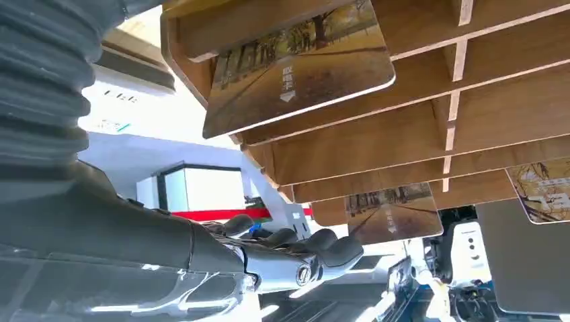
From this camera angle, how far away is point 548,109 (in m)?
0.15

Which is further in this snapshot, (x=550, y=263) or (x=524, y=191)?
(x=550, y=263)

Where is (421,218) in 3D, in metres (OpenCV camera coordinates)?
(0.083, 0.034, 0.177)

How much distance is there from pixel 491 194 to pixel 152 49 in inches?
10.26

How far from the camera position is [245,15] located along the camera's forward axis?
0.340 feet

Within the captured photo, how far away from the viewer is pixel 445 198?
0.20 m

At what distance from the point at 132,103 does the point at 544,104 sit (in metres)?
0.26

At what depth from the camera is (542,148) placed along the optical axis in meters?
0.17

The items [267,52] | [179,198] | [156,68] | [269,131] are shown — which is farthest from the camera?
[179,198]

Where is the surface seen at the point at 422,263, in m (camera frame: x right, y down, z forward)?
(0.878, 0.642, 1.849)

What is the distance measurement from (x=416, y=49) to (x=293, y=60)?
0.158 feet

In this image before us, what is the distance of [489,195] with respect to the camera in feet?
0.64

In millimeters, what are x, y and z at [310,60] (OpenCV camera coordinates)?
(7, -31, 87)

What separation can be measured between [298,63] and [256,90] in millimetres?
15

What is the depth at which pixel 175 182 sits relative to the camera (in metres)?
3.55

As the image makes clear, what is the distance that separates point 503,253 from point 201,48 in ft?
0.97

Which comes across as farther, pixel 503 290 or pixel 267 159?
pixel 503 290

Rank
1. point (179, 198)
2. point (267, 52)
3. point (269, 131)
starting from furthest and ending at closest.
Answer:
point (179, 198), point (269, 131), point (267, 52)

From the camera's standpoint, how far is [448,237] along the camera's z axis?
1.84m

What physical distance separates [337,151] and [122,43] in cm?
16.4

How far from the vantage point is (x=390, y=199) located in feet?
0.62

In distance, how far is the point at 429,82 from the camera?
0.412 ft

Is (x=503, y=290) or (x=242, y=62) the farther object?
(x=503, y=290)
